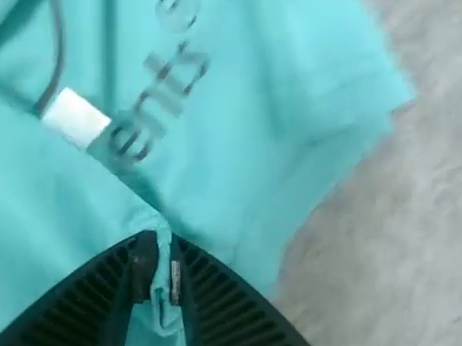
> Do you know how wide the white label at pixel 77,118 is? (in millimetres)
The white label at pixel 77,118: about 16 mm.
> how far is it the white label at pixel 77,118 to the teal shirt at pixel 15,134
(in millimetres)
Estimated: 17 mm.
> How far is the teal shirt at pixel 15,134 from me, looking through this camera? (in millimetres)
The camera is 122 mm from the teal shirt at pixel 15,134.
